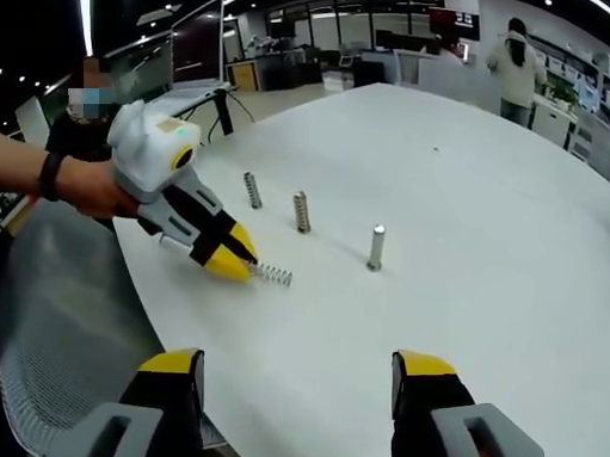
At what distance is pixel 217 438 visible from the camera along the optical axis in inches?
6.11

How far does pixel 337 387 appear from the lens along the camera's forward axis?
18.3 centimetres

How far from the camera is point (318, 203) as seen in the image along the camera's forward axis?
1.215 ft

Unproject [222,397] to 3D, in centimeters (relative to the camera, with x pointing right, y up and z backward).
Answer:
(-7.3, -15.1, -18.1)

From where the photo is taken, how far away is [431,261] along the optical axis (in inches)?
10.60

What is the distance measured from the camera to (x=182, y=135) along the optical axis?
18.3 cm

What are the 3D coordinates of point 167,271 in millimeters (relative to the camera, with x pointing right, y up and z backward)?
(-185, -56, -302)

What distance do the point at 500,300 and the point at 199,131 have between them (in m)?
0.360

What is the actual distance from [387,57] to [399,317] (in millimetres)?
4790

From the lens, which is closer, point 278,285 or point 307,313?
point 307,313

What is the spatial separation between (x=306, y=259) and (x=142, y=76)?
6.295 metres

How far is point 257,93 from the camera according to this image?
176.77 inches

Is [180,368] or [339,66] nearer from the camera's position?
[180,368]

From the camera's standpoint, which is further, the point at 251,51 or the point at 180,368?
the point at 251,51

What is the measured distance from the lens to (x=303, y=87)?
4.476 m

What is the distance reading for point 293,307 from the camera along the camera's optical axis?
248mm

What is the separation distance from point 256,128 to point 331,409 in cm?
67.5

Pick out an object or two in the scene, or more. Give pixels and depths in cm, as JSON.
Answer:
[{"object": "loose spring", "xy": [275, 273], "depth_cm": 28.2}]
